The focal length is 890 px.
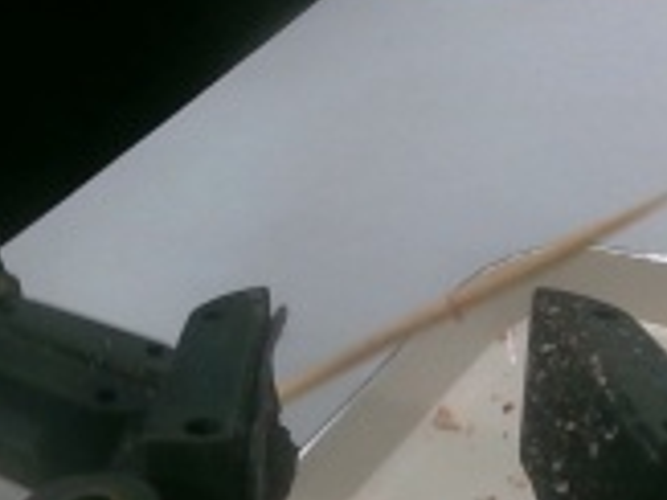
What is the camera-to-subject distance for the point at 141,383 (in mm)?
131

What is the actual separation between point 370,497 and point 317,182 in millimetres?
190

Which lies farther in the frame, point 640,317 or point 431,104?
point 431,104

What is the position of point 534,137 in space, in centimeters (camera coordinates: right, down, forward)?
(7.5, -4.2, 33.7)

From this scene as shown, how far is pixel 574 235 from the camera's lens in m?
0.28

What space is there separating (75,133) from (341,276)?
0.85 meters

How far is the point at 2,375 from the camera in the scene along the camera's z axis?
130 millimetres

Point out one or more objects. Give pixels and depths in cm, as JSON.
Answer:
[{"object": "skewer", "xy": [480, 293], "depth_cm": 24.9}]

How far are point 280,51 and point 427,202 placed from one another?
0.26 metres

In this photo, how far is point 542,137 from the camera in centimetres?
33.5

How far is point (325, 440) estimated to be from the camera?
224 millimetres

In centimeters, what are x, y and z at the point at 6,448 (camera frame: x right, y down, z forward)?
(-4.8, 2.9, 12.9)

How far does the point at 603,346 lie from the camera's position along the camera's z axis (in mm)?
90

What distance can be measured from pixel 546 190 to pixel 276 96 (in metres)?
0.23

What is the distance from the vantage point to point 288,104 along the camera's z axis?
477 millimetres

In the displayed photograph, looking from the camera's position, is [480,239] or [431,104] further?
[431,104]

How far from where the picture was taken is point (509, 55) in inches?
15.89
